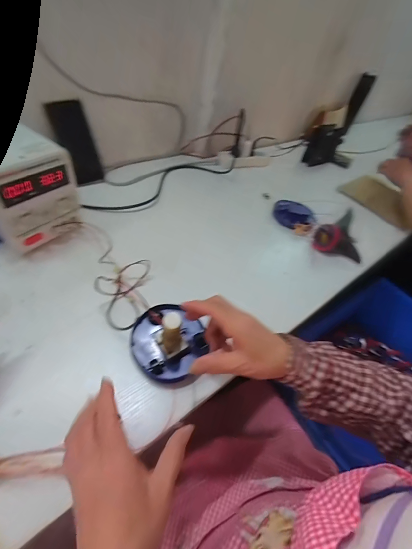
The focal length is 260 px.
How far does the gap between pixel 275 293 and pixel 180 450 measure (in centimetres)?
45.0

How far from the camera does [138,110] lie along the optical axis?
2.056ft

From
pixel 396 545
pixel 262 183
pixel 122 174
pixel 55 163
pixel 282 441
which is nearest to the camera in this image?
pixel 396 545

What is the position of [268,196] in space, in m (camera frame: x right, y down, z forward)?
(0.170, -0.210, 0.702)

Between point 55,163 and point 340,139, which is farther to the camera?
point 340,139

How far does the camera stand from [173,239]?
612mm

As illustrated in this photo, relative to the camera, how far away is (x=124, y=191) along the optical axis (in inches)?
25.48

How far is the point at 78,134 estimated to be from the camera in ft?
1.85

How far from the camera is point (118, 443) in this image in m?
0.22

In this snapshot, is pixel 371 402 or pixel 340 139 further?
pixel 340 139

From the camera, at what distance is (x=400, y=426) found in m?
0.30

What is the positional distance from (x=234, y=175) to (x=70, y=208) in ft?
1.49

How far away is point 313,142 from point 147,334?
33.32 inches

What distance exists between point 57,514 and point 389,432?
371mm

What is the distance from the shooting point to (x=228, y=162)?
2.536ft

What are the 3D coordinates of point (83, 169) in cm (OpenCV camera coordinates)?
(-28.4, -24.5, 60.3)

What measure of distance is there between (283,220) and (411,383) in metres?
0.42

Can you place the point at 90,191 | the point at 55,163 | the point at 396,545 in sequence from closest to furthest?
the point at 396,545 → the point at 55,163 → the point at 90,191

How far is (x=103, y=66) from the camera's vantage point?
500 mm

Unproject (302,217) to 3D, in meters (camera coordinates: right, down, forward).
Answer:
(0.237, -0.142, 0.638)

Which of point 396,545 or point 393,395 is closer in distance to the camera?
point 396,545

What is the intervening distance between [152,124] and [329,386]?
2.313 feet

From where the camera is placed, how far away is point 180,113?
27.13 inches
